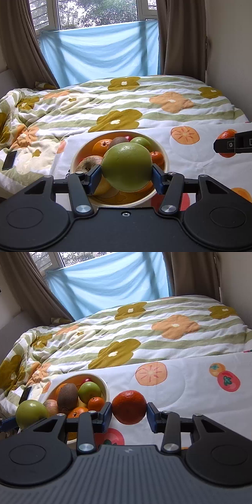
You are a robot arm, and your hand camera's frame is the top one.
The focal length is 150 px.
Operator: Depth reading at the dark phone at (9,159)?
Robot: 58.0 centimeters
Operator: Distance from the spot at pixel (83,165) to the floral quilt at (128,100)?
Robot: 74.8 centimeters
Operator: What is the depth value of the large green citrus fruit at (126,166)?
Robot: 12.5 centimeters
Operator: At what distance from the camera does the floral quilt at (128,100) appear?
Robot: 94.5 centimeters
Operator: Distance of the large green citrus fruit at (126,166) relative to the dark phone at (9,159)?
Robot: 78.8 centimeters
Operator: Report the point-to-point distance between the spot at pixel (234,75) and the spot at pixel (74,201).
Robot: 135.2 centimeters
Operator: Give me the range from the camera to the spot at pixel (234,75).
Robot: 91.5 centimeters
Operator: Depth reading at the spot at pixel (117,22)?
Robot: 125.8 centimeters
